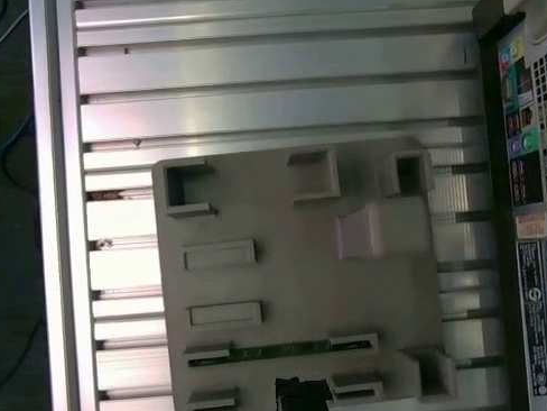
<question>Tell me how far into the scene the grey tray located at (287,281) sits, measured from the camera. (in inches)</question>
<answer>In camera coordinates, the grey tray located at (287,281) has a depth of 13.6 inches.</answer>
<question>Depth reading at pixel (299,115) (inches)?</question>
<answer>The depth of pixel (299,115) is 14.5 inches.</answer>
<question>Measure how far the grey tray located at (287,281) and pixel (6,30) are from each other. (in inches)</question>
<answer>Between the grey tray located at (287,281) and pixel (6,30), the distance is 49.9 inches.</answer>
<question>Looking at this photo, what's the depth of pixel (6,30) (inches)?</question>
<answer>From the lens, pixel (6,30) is about 48.3 inches away.</answer>
